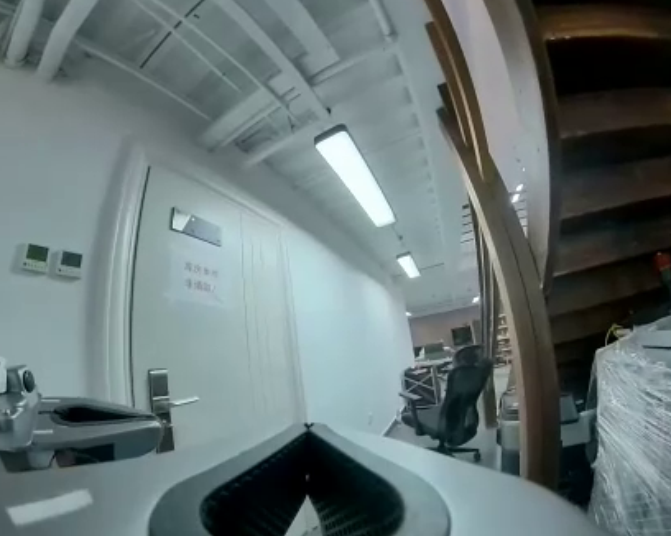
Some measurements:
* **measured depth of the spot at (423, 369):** 3.45 m
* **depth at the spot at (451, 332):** 4.31 m
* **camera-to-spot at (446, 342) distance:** 4.28 m
